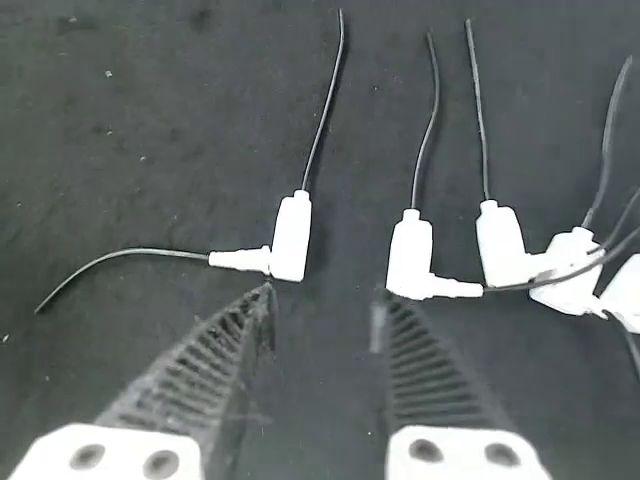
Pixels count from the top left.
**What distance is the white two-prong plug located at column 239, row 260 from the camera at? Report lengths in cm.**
Roughly 29.2 cm from the viewpoint.

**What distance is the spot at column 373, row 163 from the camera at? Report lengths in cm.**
Roughly 30.9 cm from the viewpoint.

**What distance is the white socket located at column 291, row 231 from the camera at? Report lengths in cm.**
Roughly 28.2 cm from the viewpoint.

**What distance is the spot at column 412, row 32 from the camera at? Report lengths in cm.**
Roughly 31.3 cm from the viewpoint.

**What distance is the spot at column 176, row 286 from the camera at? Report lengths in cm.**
Roughly 30.1 cm from the viewpoint.

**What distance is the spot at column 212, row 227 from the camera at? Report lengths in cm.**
Roughly 30.3 cm from the viewpoint.

